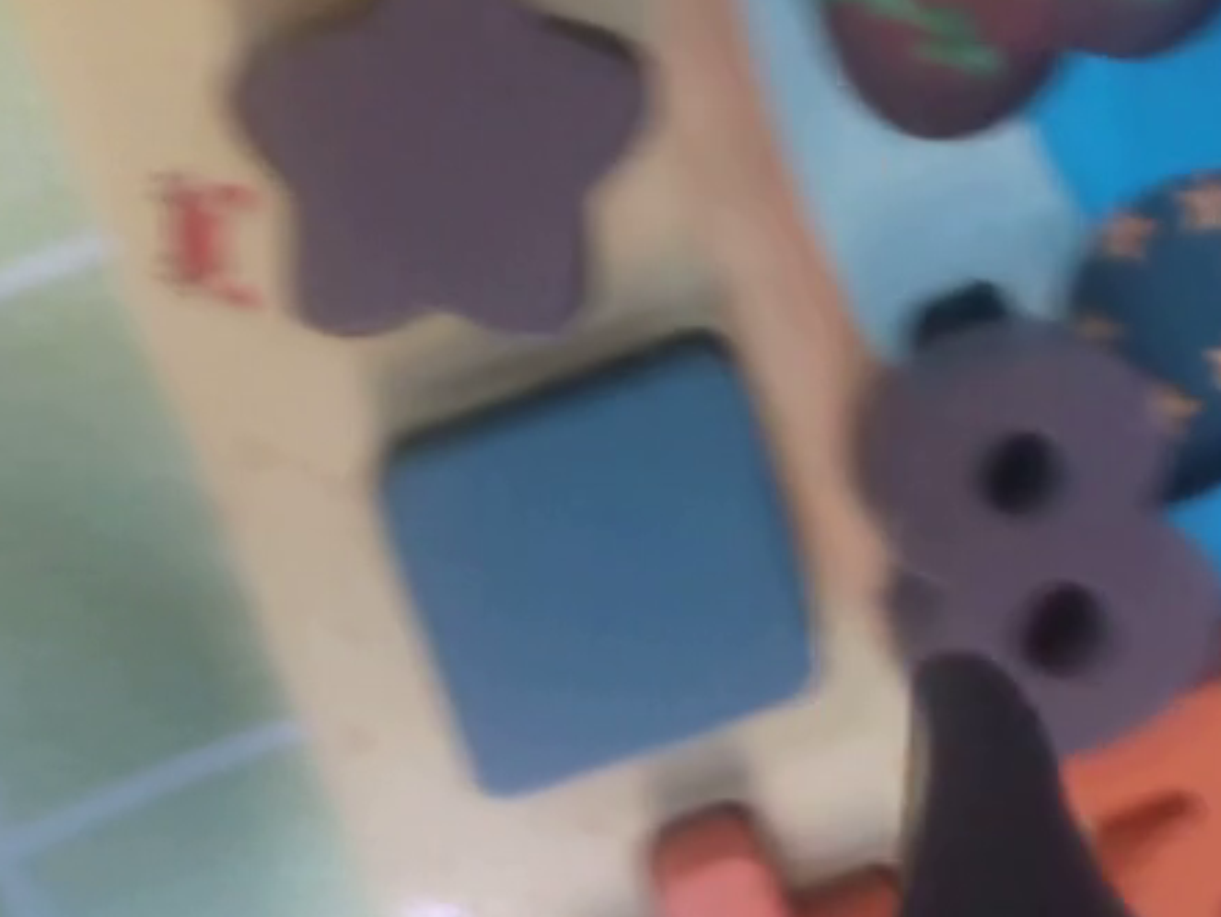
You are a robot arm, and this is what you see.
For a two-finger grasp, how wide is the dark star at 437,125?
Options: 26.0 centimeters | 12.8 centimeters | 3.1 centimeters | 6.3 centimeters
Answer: 3.1 centimeters
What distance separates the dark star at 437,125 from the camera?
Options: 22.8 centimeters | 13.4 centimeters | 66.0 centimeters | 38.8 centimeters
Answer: 13.4 centimeters
